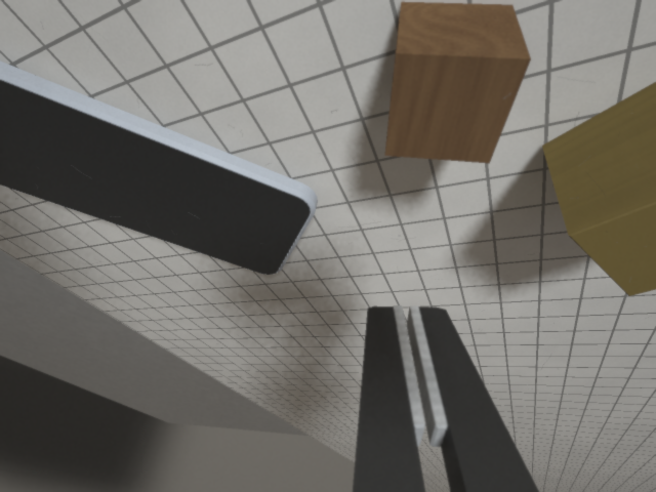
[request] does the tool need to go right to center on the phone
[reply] no
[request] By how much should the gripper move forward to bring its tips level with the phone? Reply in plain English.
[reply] About 69mm along the axis.
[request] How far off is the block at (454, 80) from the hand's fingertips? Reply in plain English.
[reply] 61mm.
